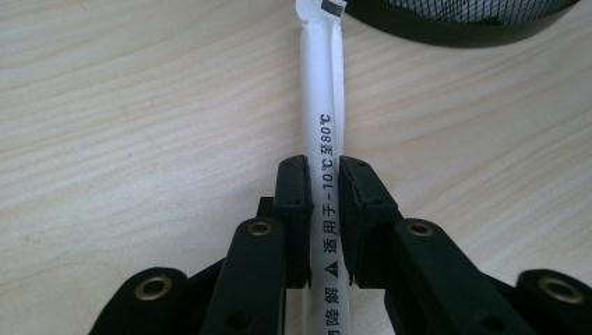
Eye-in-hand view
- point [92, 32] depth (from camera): 6.3 inches
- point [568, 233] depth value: 5.1 inches
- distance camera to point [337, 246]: 3.6 inches
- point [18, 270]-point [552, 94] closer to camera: point [18, 270]
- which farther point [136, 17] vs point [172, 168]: point [136, 17]
